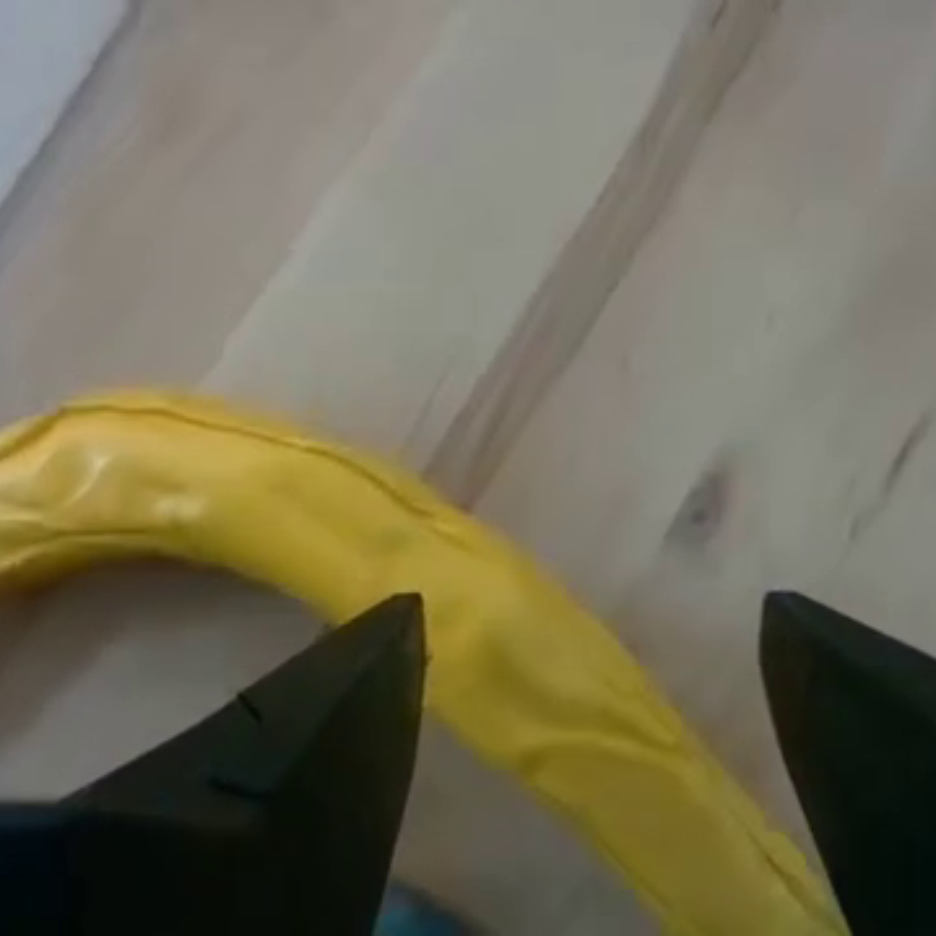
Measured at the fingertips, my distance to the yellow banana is 68mm.
